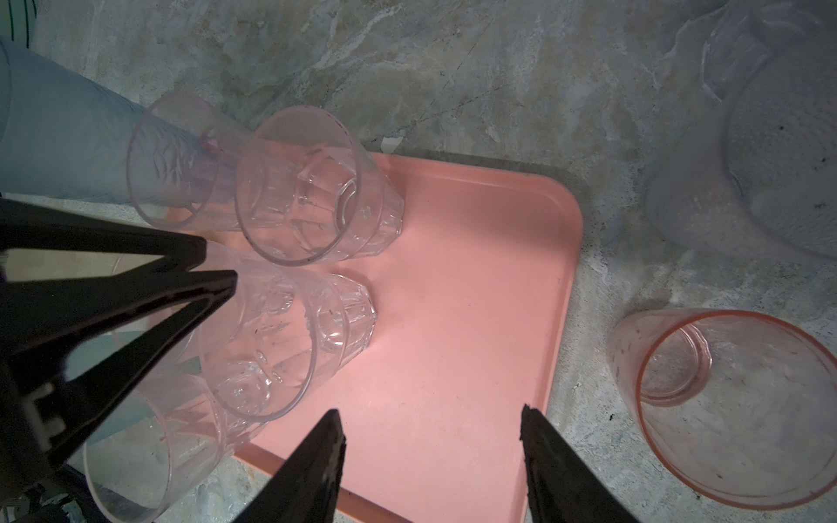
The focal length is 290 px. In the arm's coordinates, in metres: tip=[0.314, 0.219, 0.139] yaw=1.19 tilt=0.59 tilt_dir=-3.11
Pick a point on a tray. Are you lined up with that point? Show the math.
Tray: at (469, 284)
Where the gripper would land: (473, 343)
Offset right in the image ~ -0.003 m
Offset up in the image ~ 0.042 m
Image right, in the arm's axes = (cos(yaw), sin(yaw)) = (cos(1.19), sin(1.19)) = (0.372, 0.928)
Image up, in the arm's axes = (-sin(yaw), cos(yaw)) = (-0.928, 0.372)
Move = offset right * image right + offset up * image up = -0.003 * (0.372, 0.928) + 0.042 * (-0.928, 0.372) = (-0.040, 0.013) m
Target = tip + move = (0.314, 0.219) + (-0.040, 0.013) = (0.274, 0.232) m
Distance to move = sqrt((-0.040)**2 + 0.013**2) = 0.042 m
Lined up (within 0.02 m)? 0.042 >= 0.02, so no
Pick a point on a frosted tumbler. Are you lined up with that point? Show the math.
Frosted tumbler: at (725, 378)
Where the gripper would land: (473, 343)
Offset right in the image ~ 0.153 m
Offset up in the image ~ -0.011 m
Image right, in the arm's axes = (cos(yaw), sin(yaw)) = (cos(1.19), sin(1.19)) = (0.372, 0.928)
Image up, in the arm's axes = (-sin(yaw), cos(yaw)) = (-0.928, 0.372)
Move = offset right * image right + offset up * image up = 0.153 * (0.372, 0.928) + (-0.011) * (-0.928, 0.372) = (0.067, 0.138) m
Target = tip + move = (0.314, 0.219) + (0.067, 0.138) = (0.381, 0.357) m
Distance to move = sqrt(0.067**2 + 0.138**2) = 0.153 m
Lined up (within 0.02 m)? 0.153 >= 0.02, so no
